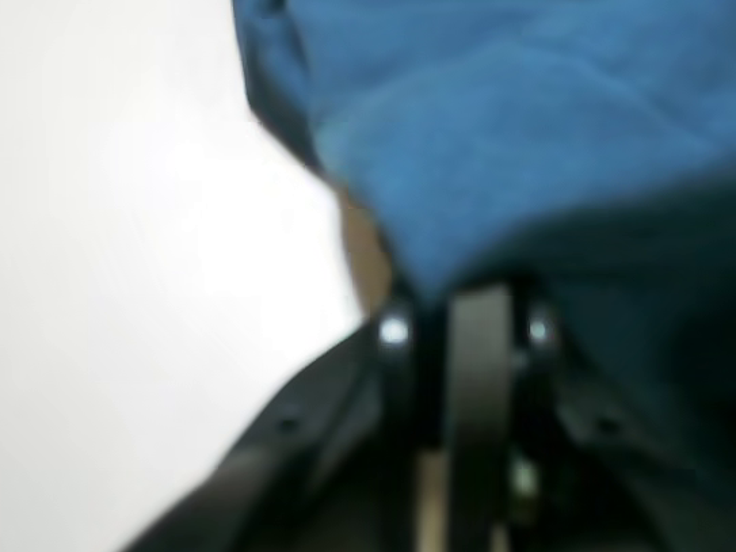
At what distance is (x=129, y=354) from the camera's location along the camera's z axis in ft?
0.68

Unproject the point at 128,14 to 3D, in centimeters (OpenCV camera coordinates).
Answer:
(-8.4, -9.2, 28.6)

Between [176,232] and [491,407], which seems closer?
[491,407]

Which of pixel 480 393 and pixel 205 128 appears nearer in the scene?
pixel 480 393

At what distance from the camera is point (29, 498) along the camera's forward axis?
0.19 meters

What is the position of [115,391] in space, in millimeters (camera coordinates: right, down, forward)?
(-66, 31, 201)

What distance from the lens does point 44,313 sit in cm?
22.0

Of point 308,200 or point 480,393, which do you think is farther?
point 308,200

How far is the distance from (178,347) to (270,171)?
0.06m

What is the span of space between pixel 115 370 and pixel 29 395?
0.95 inches

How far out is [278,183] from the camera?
22.7 cm

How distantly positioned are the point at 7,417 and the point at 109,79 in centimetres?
12.2

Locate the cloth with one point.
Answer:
(720, 65)

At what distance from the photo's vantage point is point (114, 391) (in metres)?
0.20

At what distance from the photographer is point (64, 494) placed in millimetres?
188

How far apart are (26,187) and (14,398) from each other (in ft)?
0.24

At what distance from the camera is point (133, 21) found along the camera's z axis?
0.28 m

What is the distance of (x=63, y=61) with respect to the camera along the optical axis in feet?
0.91
